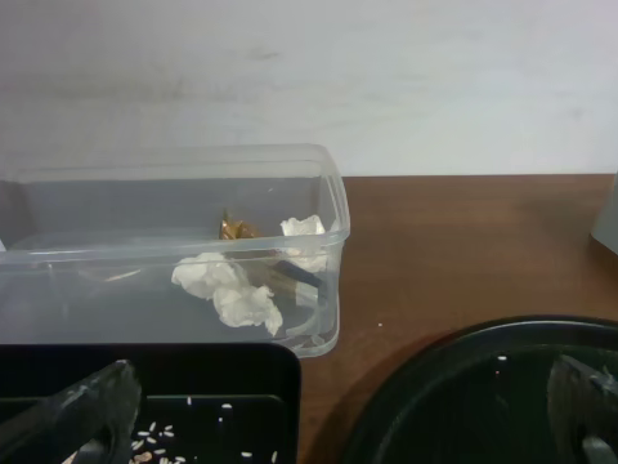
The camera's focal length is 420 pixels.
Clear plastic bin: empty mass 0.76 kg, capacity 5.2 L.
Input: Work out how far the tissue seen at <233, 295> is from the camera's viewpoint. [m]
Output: Somewhere near 0.299 meters.
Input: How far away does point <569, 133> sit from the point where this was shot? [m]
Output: About 0.596 meters.
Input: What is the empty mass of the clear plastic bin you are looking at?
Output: 0.76 kg
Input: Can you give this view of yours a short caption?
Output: A clear plastic bin holding crumpled white tissues stands on a brown table behind two black containers.
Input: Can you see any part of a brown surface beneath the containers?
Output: Yes, a brown tabletop is visible.
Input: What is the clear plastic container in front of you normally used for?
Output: Storing things
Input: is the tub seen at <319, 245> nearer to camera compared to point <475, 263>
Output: yes
